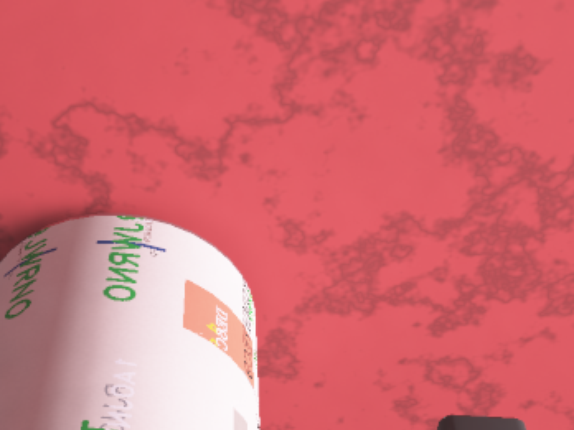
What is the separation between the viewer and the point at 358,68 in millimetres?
184

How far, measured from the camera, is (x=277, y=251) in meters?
0.213

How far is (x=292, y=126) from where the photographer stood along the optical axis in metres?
0.191

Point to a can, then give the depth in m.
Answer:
[103,409], 0.155 m

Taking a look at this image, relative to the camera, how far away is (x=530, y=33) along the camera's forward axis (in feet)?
0.595

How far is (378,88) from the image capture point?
187mm

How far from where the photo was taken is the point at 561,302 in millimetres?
228
